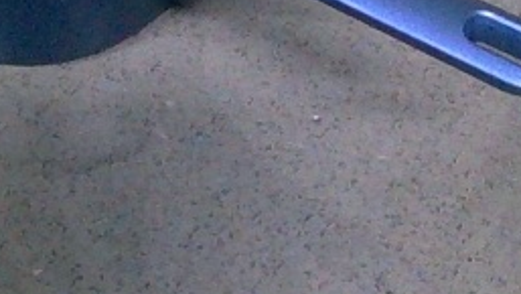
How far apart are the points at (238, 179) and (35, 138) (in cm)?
9.5
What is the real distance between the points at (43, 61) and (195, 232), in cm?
11.1
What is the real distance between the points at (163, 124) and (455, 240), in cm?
13.7
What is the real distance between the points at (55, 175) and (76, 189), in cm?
1.3
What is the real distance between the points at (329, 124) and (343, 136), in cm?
0.8
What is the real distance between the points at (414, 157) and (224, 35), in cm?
11.1
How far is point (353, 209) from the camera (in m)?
0.338
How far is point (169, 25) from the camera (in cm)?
39.9
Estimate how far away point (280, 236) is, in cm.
33.0
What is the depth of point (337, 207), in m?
0.337
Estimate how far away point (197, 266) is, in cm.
31.9
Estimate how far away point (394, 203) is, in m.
0.340
